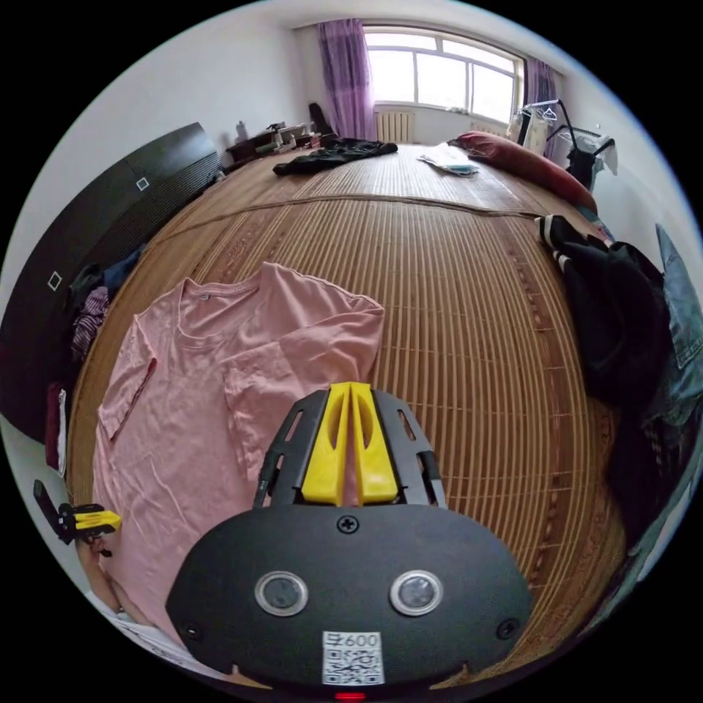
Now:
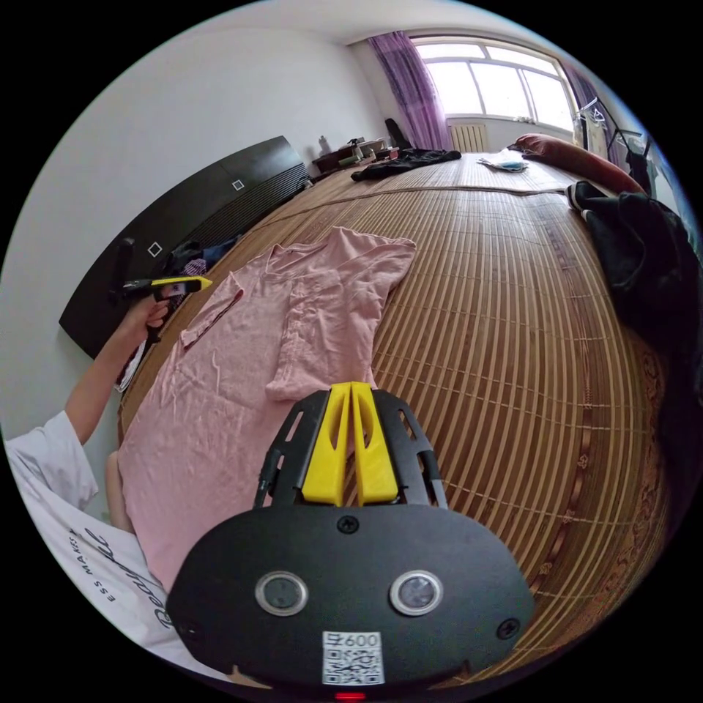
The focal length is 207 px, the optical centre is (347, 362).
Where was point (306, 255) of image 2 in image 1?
[231, 305]
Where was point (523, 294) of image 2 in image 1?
[510, 376]
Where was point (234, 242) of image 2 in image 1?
[137, 259]
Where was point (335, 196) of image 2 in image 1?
[256, 197]
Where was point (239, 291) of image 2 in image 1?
[152, 358]
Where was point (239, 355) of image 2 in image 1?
[189, 474]
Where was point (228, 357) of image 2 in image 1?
[176, 475]
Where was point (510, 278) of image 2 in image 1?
[497, 356]
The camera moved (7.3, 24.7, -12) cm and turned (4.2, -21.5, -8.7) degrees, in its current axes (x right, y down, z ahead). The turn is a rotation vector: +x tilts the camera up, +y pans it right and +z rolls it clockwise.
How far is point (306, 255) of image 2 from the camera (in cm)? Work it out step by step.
In image 1: (231, 305)
Lens distortion: too large to triangulate
Depth ~ 69.2 cm
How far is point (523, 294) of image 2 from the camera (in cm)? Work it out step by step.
In image 1: (510, 376)
Lens distortion: too large to triangulate
Depth ~ 31.8 cm
